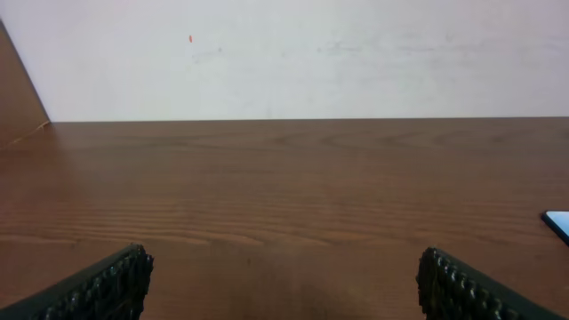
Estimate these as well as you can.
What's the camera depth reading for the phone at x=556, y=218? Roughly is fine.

The camera is 33 cm from the phone at x=556, y=218.

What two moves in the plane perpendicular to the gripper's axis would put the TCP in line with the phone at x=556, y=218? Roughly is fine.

The in-plane displacement from the gripper axis to the phone at x=556, y=218 amounts to 32 cm to the right and 14 cm down.

